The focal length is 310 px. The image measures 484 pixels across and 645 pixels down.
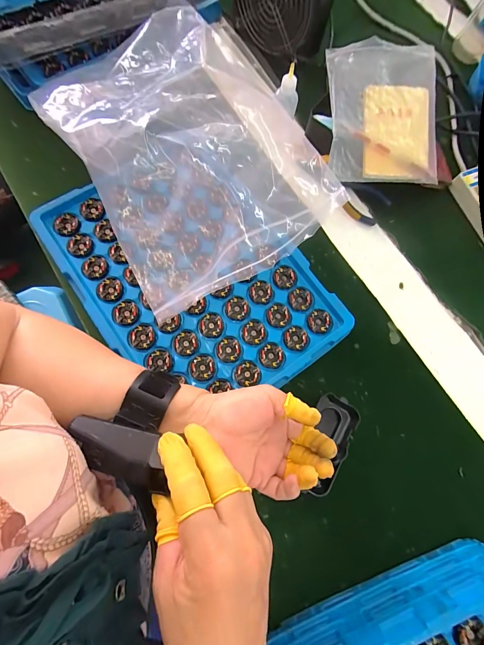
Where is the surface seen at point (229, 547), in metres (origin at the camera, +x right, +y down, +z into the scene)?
(-0.007, 0.123, 0.167)

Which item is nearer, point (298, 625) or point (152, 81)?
point (298, 625)

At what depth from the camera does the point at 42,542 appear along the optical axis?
15.8 cm

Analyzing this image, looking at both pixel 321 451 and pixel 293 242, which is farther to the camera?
pixel 293 242

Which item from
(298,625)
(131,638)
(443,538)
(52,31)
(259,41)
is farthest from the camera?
(259,41)

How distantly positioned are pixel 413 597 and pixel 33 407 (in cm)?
38.6

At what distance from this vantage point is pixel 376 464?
1.254 feet

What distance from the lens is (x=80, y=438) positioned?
0.710 ft

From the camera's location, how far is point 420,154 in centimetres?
40.5

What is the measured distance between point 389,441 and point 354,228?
11.70 inches

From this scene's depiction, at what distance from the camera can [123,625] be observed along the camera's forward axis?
0.194 meters

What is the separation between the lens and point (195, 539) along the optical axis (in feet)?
0.538

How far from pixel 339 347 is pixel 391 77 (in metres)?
0.376

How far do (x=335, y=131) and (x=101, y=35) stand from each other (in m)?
0.356

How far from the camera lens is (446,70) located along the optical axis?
1.727 ft

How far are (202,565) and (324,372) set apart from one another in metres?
0.283

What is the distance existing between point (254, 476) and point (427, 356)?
295mm

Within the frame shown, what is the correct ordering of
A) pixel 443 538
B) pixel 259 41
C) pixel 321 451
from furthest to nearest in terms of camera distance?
1. pixel 259 41
2. pixel 443 538
3. pixel 321 451

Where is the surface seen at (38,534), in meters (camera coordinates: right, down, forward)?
(-0.103, 0.108, 0.156)

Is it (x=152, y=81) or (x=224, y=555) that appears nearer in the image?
(x=224, y=555)

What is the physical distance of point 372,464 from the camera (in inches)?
15.04

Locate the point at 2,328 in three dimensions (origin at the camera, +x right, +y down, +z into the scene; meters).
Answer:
(-0.182, 0.005, 0.234)

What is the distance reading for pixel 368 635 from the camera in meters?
0.283
